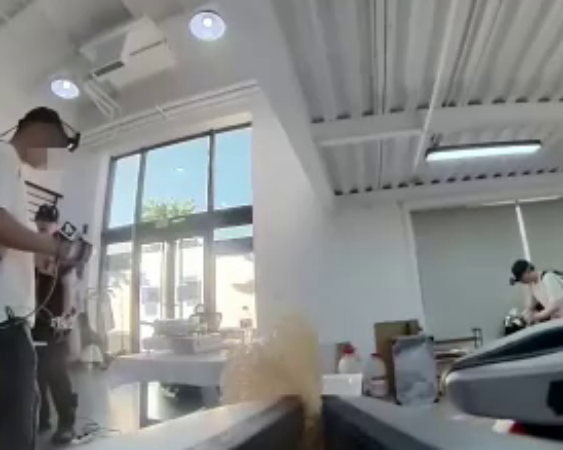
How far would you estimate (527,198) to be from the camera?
3.838 meters

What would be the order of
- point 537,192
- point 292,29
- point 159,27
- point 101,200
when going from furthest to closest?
point 101,200 > point 159,27 > point 537,192 > point 292,29

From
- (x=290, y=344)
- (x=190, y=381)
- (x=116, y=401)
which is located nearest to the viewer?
(x=290, y=344)

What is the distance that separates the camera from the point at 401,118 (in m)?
2.630

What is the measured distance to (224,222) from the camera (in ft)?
17.052

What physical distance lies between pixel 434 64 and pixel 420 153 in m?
1.069

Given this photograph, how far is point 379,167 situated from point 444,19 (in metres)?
2.233

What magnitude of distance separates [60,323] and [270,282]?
2907 mm

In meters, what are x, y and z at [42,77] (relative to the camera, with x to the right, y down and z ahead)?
(-4.453, -2.747, 4.651)

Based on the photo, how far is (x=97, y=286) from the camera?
17.397 feet

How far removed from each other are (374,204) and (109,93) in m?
5.388

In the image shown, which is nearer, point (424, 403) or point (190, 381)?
point (190, 381)

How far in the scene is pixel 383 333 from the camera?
3.860 metres

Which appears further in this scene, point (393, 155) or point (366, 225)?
point (366, 225)

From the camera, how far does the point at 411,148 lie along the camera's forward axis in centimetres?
331.7

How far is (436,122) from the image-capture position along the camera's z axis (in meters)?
2.532

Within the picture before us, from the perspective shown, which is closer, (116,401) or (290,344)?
(290,344)

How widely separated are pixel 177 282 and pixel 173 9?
4544 mm

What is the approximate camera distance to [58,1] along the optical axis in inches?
145.56

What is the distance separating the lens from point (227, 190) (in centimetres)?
534.8

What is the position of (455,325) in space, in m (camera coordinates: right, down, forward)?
(2.393, 1.396, 3.725)

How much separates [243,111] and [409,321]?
14.551ft

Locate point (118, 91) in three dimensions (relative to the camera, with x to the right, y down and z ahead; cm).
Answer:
(-332.8, -271.0, 563.3)
